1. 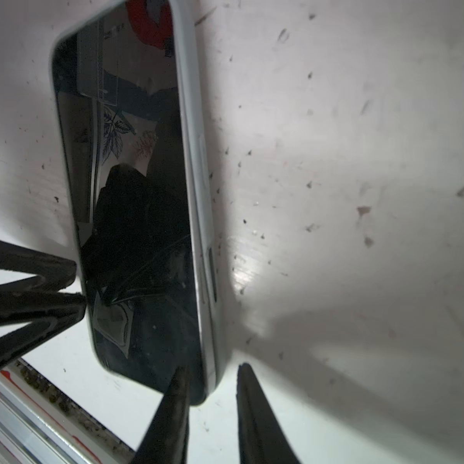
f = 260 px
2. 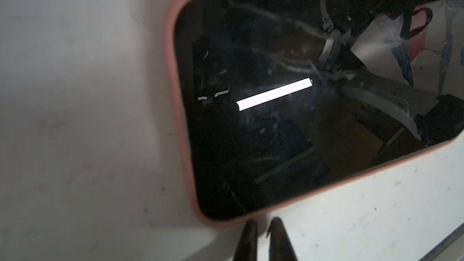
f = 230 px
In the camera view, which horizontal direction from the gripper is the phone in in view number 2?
Right
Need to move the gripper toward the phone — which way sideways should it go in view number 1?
Left
